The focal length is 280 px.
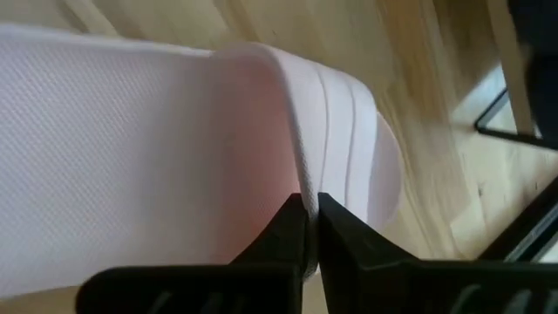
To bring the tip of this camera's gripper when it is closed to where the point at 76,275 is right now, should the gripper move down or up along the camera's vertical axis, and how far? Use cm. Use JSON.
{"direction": "down", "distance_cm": 4.0}

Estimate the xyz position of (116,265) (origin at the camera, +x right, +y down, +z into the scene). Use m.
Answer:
(-0.088, 0.057, 0.147)

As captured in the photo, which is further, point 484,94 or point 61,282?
point 484,94

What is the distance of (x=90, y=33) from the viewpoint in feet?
0.389

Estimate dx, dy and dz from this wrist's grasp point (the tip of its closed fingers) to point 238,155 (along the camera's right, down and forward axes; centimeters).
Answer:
(-3.6, -2.0, 4.6)

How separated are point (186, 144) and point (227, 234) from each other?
2.21 inches

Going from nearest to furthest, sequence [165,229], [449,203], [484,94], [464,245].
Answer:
[165,229], [484,94], [449,203], [464,245]

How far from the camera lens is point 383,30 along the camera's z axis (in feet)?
0.594

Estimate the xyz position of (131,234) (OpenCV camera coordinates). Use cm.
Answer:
(-8.0, 4.0, 14.7)

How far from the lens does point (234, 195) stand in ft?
0.523

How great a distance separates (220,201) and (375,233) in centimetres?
10.5

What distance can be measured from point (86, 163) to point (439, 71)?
23.7cm

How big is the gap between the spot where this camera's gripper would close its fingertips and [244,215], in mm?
63

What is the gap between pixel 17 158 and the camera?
0.390 ft

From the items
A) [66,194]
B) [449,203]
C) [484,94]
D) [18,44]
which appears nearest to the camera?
[18,44]

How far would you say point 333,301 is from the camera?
77 millimetres

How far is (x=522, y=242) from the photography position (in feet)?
1.134

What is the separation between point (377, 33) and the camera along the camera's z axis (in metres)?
0.180

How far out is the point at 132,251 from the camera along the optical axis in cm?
14.9

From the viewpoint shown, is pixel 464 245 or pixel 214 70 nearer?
pixel 214 70

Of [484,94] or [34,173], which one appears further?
[484,94]

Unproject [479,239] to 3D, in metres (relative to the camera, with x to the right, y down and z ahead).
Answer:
(0.230, 0.096, 0.330)

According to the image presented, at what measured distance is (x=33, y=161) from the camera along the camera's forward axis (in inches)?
4.78

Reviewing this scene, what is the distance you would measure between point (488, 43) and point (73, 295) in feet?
1.095

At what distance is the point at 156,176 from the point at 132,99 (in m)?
0.040

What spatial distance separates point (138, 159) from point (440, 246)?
0.298 m

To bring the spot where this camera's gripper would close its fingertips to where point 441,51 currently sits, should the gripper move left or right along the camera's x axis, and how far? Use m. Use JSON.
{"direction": "right", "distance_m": 0.106}
